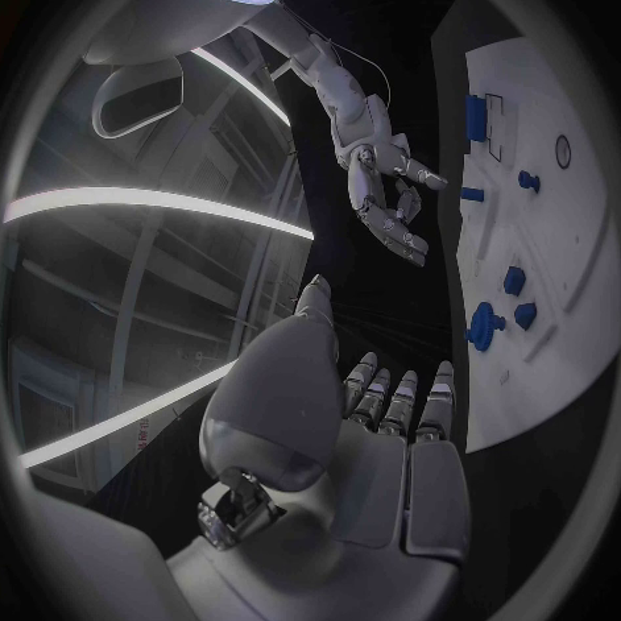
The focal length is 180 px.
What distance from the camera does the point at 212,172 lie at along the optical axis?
82.98 inches

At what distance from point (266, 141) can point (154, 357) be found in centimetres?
322.6

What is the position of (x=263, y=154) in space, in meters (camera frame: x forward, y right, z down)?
(2.558, -0.812, -2.119)

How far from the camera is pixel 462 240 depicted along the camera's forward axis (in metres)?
0.298

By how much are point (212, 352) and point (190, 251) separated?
1162mm

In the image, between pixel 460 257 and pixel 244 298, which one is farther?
pixel 244 298

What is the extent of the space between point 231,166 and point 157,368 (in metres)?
2.575

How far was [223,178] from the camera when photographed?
2.233m

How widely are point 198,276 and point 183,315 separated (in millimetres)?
458

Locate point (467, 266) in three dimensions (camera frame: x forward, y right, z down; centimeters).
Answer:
(27.1, 31.2, -7.0)

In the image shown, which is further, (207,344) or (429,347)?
(207,344)

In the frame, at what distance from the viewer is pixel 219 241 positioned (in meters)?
2.166

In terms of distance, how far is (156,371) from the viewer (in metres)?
1.833

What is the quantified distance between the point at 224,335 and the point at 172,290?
874 mm

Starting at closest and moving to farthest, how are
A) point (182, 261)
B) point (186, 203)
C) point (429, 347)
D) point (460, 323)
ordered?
point (460, 323), point (429, 347), point (186, 203), point (182, 261)

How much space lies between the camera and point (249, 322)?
2356mm

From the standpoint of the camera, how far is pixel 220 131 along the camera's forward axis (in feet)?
6.606

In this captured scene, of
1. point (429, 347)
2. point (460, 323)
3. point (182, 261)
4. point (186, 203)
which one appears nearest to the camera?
point (460, 323)

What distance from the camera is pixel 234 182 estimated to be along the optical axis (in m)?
2.352

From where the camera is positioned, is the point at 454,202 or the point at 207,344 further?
the point at 207,344

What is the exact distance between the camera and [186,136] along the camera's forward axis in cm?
170.8

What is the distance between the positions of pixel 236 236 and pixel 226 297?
0.712m

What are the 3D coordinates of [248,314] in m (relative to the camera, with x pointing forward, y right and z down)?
(2.371, -0.848, 0.043)
